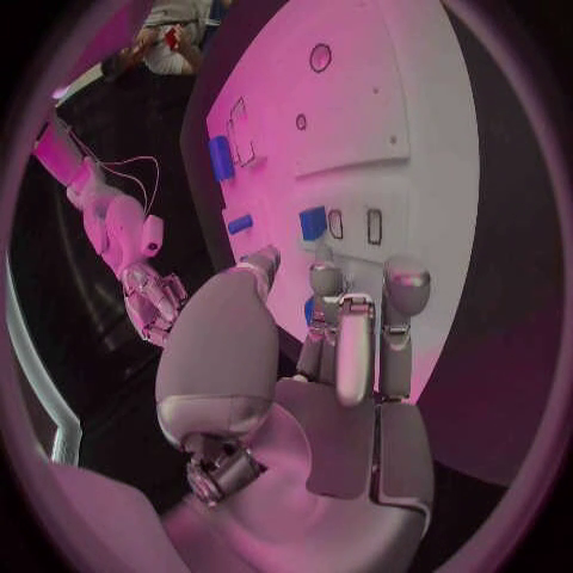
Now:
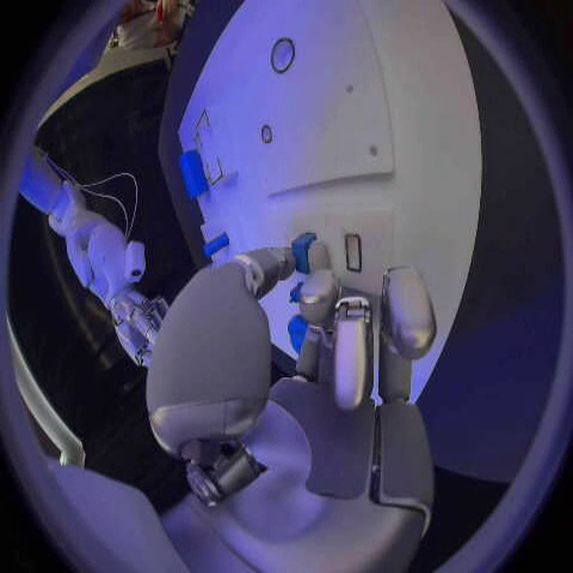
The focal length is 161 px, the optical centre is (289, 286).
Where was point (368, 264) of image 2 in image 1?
[387, 239]
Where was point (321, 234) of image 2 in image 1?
[345, 211]
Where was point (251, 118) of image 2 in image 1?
[286, 108]
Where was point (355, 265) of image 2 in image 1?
[375, 239]
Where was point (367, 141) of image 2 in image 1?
[388, 132]
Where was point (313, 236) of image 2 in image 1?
[337, 213]
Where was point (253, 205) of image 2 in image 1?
[281, 187]
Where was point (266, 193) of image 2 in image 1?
[296, 175]
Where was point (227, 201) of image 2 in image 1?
[253, 184]
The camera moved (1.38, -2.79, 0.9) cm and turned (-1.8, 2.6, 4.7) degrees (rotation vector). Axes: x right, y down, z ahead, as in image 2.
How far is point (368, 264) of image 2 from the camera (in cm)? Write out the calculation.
Same point in image 1: (387, 239)
Lens distortion: too large to triangulate
Depth by eye ≈ 10.7 cm
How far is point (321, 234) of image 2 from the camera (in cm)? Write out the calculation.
Same point in image 1: (345, 211)
Lens distortion: too large to triangulate
Depth by eye ≈ 12.3 cm
